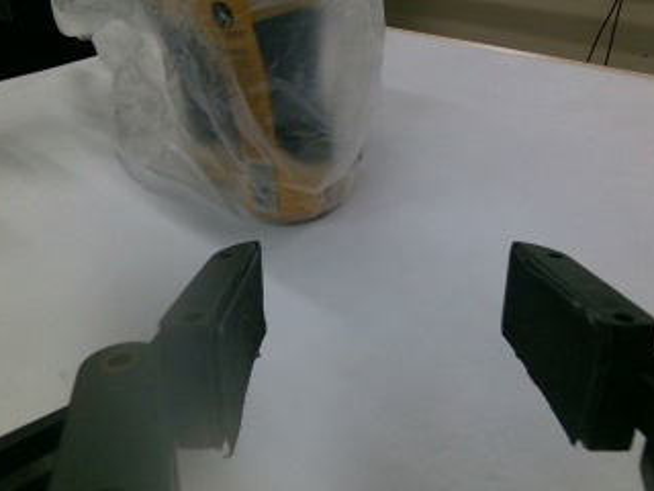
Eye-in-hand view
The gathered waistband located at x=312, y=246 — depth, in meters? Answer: No gathered waistband in view.
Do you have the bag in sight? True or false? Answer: True.
